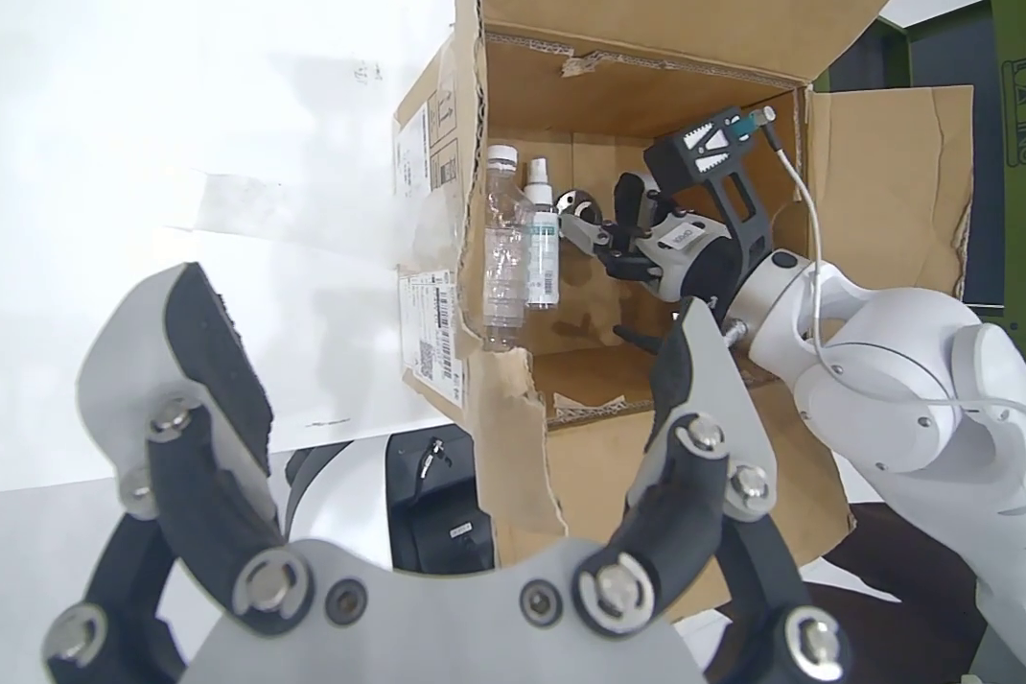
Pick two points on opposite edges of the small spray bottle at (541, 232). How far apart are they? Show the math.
True size ≈ 13.7 cm
Endpoints: (540, 157), (544, 308)
Size in the image = √((544 − 540)² + (308 − 157)²) = 151 px
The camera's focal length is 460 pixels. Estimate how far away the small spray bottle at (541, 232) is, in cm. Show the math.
Distance = focal length × true size ÷ size in the image = 460 × 13.7 ÷ 151 = 41.7 cm
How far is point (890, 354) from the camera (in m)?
0.236
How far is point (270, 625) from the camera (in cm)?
5.3
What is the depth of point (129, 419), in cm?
8.2
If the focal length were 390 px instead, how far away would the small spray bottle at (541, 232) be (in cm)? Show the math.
Distance = focal length × true size ÷ size in the image = 390 × 13.7 ÷ 151 = 35.4 cm
